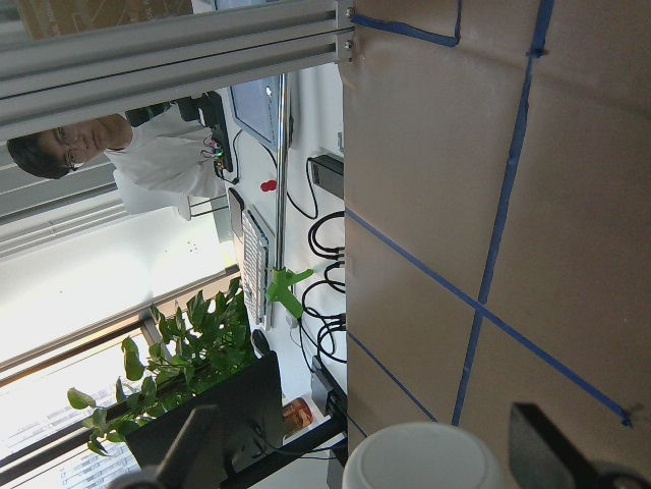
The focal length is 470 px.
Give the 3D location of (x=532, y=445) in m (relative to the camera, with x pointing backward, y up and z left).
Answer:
(-0.128, -0.055, -0.056)

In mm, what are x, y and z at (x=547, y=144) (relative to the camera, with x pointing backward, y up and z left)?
(-357, 76, -166)

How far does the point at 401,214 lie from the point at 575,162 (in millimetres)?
225

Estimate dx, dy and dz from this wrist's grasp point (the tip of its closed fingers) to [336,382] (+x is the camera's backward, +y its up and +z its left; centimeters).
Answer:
(-96.2, -26.9, -0.8)

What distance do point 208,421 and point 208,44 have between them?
363 mm

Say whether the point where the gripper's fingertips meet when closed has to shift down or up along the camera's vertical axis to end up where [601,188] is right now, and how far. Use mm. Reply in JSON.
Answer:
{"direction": "up", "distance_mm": 97}

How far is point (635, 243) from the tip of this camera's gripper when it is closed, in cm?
27.0

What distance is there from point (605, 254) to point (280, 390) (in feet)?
2.717

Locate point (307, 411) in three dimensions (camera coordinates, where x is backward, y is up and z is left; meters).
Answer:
(-1.425, -0.501, 0.060)

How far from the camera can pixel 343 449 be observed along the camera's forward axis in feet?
3.590

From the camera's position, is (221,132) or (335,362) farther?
(221,132)

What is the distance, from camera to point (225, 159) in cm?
118.4

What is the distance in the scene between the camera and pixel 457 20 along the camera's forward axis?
38.4 centimetres

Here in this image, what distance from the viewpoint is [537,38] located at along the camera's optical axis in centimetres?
33.4

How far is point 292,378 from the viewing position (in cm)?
142.6

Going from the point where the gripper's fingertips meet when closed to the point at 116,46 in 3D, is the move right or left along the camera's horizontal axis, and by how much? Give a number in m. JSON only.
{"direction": "left", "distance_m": 0.178}

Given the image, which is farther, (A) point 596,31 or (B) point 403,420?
(B) point 403,420

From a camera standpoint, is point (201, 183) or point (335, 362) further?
point (201, 183)

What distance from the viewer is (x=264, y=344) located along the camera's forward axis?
1526 millimetres

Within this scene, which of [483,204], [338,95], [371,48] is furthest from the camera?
[338,95]

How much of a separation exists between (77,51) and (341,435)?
1015 mm

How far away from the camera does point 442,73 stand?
16.45 inches

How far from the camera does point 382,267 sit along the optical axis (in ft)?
2.038

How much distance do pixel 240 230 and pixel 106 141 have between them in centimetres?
46.7

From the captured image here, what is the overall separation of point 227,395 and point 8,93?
2.373ft

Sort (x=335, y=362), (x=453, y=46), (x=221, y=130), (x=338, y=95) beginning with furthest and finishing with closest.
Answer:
(x=221, y=130) → (x=335, y=362) → (x=338, y=95) → (x=453, y=46)

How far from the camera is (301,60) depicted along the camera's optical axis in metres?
0.469
